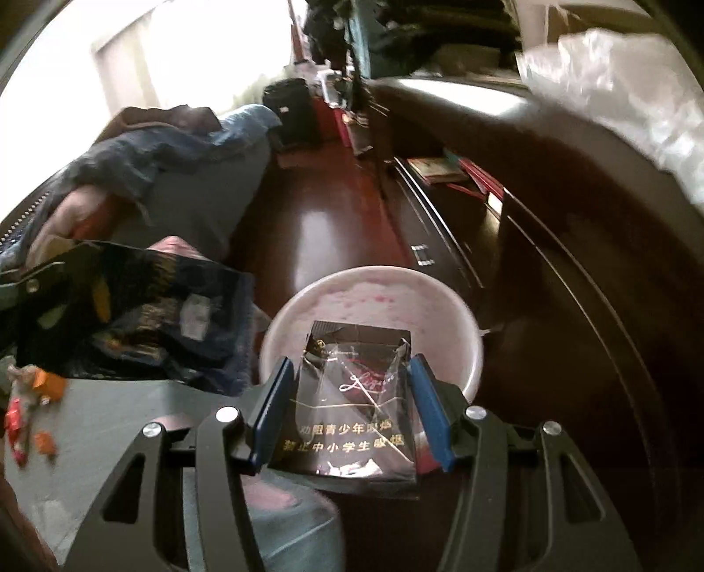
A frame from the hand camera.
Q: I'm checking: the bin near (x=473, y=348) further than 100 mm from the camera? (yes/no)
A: yes
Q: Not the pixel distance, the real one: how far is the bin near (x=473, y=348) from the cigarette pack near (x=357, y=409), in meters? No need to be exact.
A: 0.17 m
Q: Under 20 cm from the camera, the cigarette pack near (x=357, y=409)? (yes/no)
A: yes
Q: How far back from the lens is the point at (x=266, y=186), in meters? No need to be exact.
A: 1.65 m
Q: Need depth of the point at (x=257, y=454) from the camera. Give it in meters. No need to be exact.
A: 0.06 m
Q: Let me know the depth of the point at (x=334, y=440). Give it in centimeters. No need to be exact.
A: 9 cm
